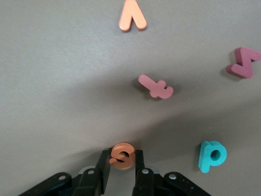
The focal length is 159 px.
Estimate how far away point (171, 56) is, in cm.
14.5
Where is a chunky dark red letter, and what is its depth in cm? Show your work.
Location: (244, 62)
Opposite edges: (237, 76), (250, 48)
Apparent span = √((250 - 237)² + (76 - 48)²) = 31 px
Real span ≈ 2.7 cm
Depth = focal length · real span / apparent span = 159 · 2.7 / 31 = 13.8 cm
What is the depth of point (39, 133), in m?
0.152
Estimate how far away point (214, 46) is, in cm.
14.5
